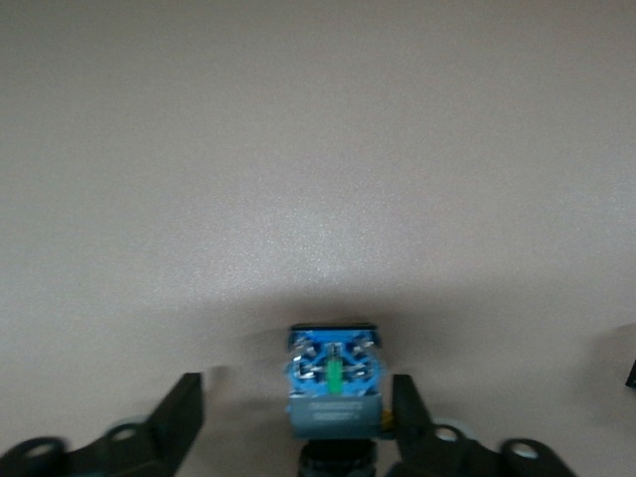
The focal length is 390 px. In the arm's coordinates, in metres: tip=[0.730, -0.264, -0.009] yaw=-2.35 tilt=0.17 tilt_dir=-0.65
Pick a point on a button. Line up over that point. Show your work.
Button: pixel (333, 389)
Going straight down, the gripper lands at: (296, 388)
Offset right in the picture ≈ 0.016 m
Offset up in the picture ≈ 0.007 m
Picture right, in the arm's axes = (cos(yaw), sin(yaw)) = (cos(-2.35), sin(-2.35)) = (-0.703, -0.711)
Picture up, in the arm's axes = (-sin(yaw), cos(yaw)) = (0.711, -0.703)
Move = offset right × picture right + offset up × picture up = 0.016 × (-0.703, -0.711) + 0.007 × (0.711, -0.703) = (-0.006, -0.016) m
Goal = tip + move = (0.730, -0.264) + (-0.006, -0.016) = (0.724, -0.280) m
Length of the move = √((-0.006)² + (-0.016)²) = 0.017 m
Lined up before the move (within 0.02 m)? 0.017 < 0.02, so yes
